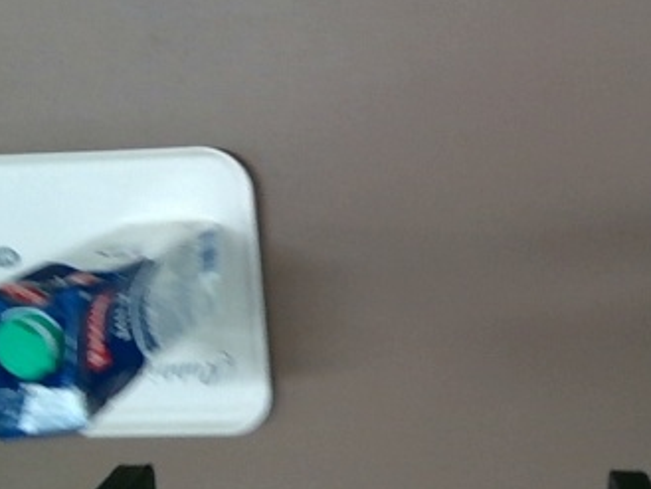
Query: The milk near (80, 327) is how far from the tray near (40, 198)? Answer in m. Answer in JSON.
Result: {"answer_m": 0.220}
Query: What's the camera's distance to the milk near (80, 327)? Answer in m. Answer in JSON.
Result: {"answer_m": 0.422}
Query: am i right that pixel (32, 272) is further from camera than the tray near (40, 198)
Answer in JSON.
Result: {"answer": false}
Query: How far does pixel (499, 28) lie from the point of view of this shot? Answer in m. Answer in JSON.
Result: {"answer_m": 0.516}
